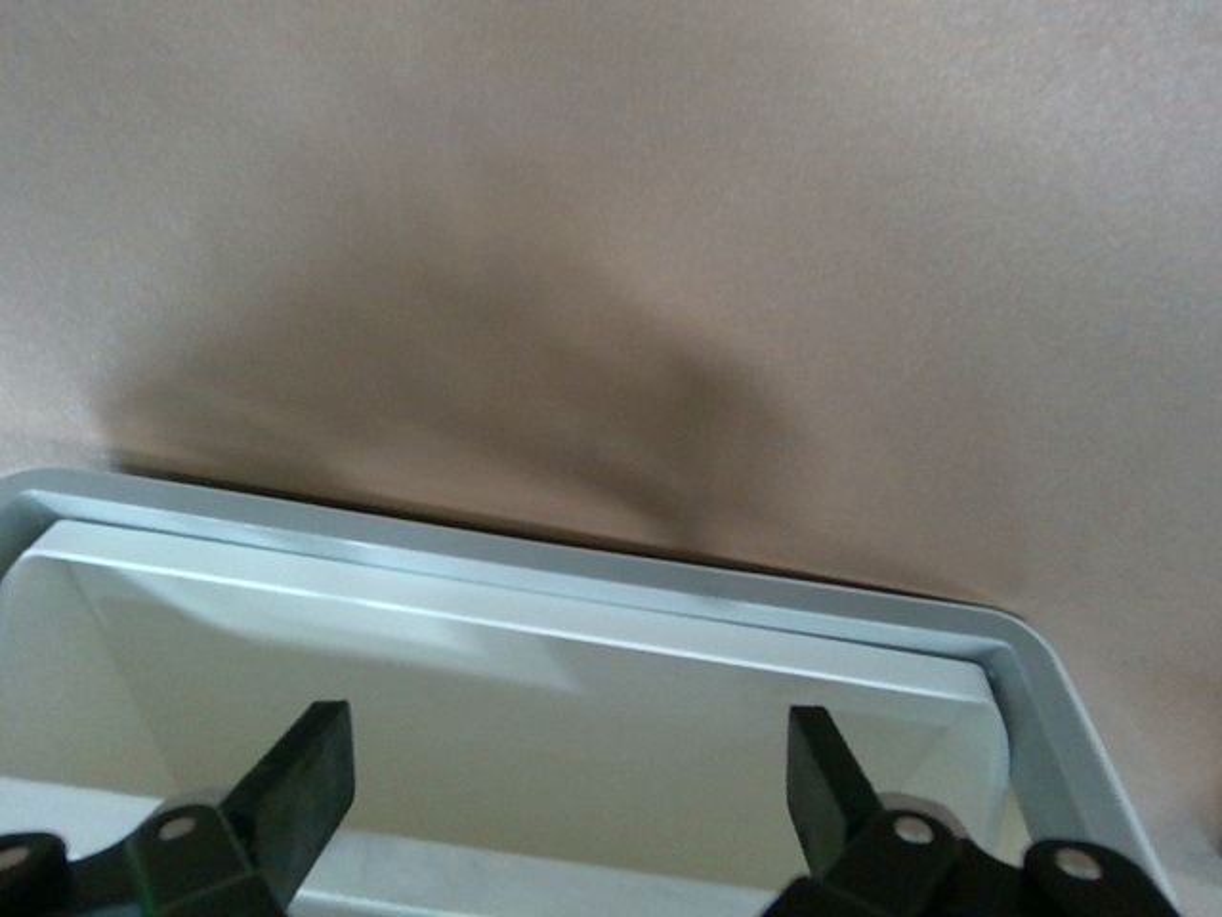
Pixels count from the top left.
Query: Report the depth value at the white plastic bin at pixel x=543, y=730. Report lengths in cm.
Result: 22.3 centimeters.
